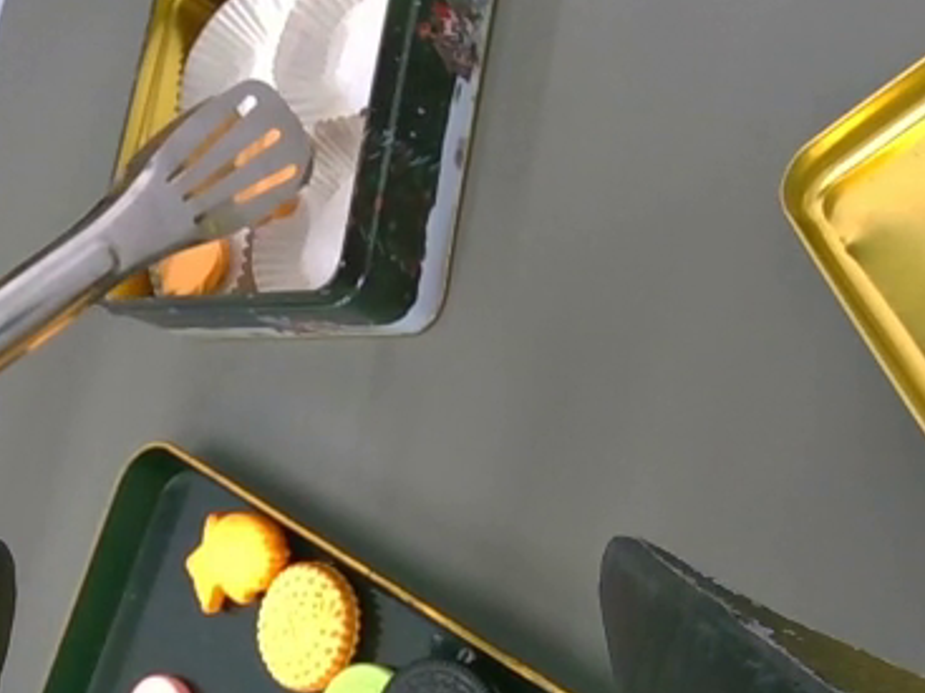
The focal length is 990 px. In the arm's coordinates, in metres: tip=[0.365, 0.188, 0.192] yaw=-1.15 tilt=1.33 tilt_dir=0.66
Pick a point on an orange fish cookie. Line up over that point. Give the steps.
Orange fish cookie: pixel (243, 553)
Spot straight below the gripper: (753, 665)
Offset right in the picture ≈ -0.189 m
Offset up in the picture ≈ 0.057 m
Picture right, in the arm's axes = (cos(yaw), sin(yaw)) = (cos(-1.15), sin(-1.15)) = (0.408, -0.913)
Picture up, in the arm's axes = (-sin(yaw), cos(yaw)) = (0.913, 0.408)
Move = offset right · picture right + offset up · picture up = -0.189 · (0.408, -0.913) + 0.057 · (0.913, 0.408) = (-0.025, 0.196) m
New position = tip + move = (0.365, 0.188) + (-0.025, 0.196) = (0.340, 0.384) m
Length of the move = √((-0.025)² + 0.196²) = 0.198 m
Lined up to begin with (within 0.02 m)? 0.198 ≥ 0.02, so no
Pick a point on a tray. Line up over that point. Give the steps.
Tray: pixel (137, 623)
Spot straight below the gripper: (753, 665)
Offset right in the picture ≈ -0.286 m
Offset up in the picture ≈ 0.042 m
Picture right, in the arm's axes = (cos(yaw), sin(yaw)) = (cos(-1.15), sin(-1.15)) = (0.408, -0.913)
Picture up, in the arm's axes = (-sin(yaw), cos(yaw)) = (0.913, 0.408)
Move = offset right · picture right + offset up · picture up = -0.286 · (0.408, -0.913) + 0.042 · (0.913, 0.408) = (-0.078, 0.278) m
New position = tip + move = (0.365, 0.188) + (-0.078, 0.278) = (0.287, 0.466) m
Length of the move = √((-0.078)² + 0.278²) = 0.289 m
Lined up to begin with (within 0.02 m)? 0.289 ≥ 0.02, so no
